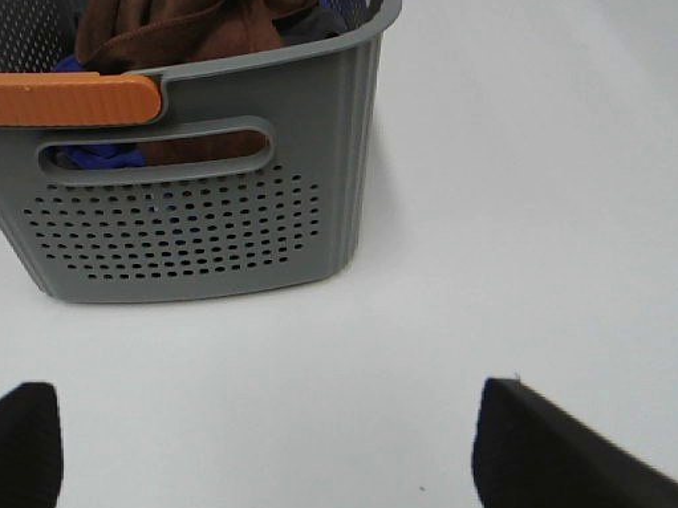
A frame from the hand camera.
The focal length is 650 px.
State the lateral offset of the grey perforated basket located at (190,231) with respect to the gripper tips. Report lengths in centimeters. 4.2cm left
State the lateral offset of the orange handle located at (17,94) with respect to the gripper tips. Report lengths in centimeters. 11.1cm left
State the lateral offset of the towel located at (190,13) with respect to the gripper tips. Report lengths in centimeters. 4.3cm left
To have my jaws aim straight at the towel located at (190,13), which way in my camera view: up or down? up
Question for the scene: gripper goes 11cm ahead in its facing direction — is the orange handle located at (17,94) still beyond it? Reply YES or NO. YES
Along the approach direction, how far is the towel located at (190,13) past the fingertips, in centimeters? 34.3cm
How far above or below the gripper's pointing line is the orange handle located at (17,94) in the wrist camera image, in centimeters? 3.4cm up
